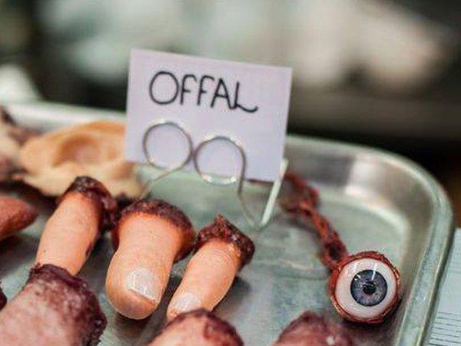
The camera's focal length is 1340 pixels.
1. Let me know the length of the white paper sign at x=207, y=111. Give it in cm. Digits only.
6.4
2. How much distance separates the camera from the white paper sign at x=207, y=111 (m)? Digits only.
0.532
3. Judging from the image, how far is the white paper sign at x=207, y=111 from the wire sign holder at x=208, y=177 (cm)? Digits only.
4.0
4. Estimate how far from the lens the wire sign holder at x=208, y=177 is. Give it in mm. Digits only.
563
